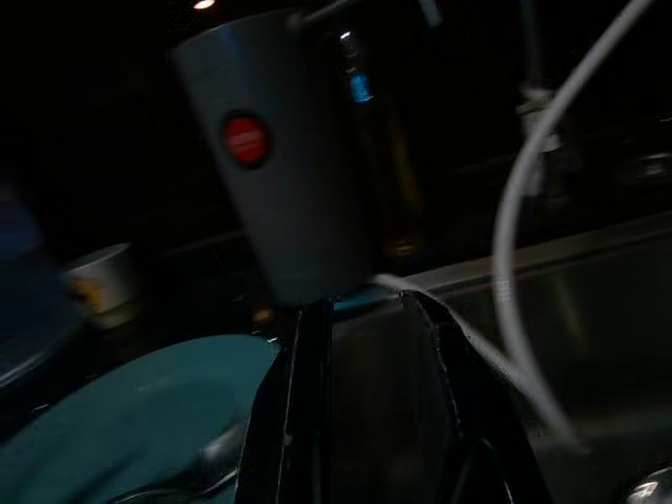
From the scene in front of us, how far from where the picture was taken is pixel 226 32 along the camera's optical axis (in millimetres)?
319

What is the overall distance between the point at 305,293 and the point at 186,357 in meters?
0.115

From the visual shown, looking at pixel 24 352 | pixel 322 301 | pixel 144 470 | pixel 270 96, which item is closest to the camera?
pixel 322 301

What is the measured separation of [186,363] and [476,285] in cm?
26.8

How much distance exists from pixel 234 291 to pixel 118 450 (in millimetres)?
232

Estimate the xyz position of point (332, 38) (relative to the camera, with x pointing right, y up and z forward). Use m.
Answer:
(-0.002, 0.173, 0.358)

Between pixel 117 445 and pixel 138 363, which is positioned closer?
pixel 117 445

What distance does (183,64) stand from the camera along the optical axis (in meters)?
0.348

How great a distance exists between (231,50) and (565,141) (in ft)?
0.973

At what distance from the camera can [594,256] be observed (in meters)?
0.390

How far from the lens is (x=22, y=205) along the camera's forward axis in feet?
1.616

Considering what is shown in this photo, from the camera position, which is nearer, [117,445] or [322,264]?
[117,445]

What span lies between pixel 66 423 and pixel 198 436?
0.399ft

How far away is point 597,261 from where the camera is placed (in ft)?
1.273

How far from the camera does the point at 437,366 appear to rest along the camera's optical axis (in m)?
0.077

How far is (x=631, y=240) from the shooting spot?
0.385 metres

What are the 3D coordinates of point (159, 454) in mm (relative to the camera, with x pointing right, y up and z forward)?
(-108, -129, 258)

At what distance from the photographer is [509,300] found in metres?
0.275

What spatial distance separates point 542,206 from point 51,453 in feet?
1.532

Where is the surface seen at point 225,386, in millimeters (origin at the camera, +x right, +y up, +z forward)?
(-77, -102, 299)

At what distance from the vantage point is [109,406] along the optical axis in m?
0.319

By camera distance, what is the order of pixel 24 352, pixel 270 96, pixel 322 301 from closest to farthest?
pixel 322 301, pixel 270 96, pixel 24 352

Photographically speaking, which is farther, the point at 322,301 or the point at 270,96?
the point at 270,96
